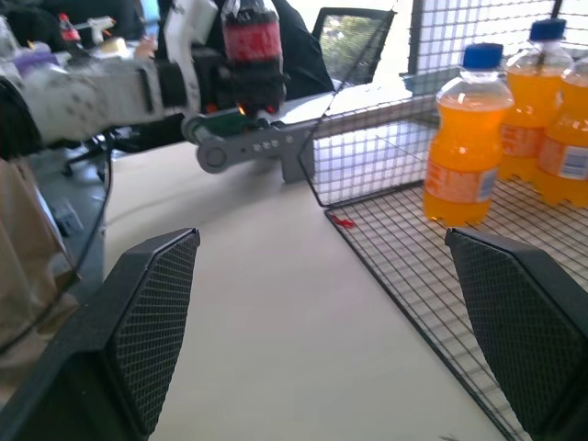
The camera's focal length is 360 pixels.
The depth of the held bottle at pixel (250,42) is 35.6 cm.
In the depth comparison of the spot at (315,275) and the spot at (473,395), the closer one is the spot at (473,395).
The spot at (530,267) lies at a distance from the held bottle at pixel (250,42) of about 35.2 cm.
